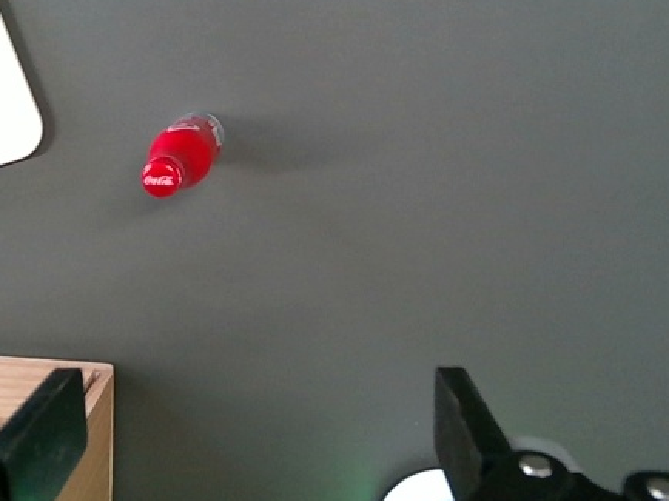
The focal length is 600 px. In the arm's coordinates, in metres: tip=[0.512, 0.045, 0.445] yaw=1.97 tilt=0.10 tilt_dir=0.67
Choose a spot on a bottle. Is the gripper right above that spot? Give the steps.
Bottle: at (182, 154)
Going straight down, the gripper lands at: (270, 130)
Offset right in the picture ≈ -0.065 m
Offset up in the picture ≈ 0.003 m
Picture right, in the arm's axes = (cos(yaw), sin(yaw)) = (cos(1.97), sin(1.97)) = (-0.389, 0.921)
Picture up, in the arm's axes = (-sin(yaw), cos(yaw)) = (-0.921, -0.389)
Move = offset right × picture right + offset up × picture up = -0.065 × (-0.389, 0.921) + 0.003 × (-0.921, -0.389) = (0.023, -0.061) m
Target = tip + move = (0.512, 0.045) + (0.023, -0.061) = (0.535, -0.016) m
Length of the move = √(0.023² + (-0.061)²) = 0.065 m
Lined up (within 0.02 m)? 0.065 ≥ 0.02, so no
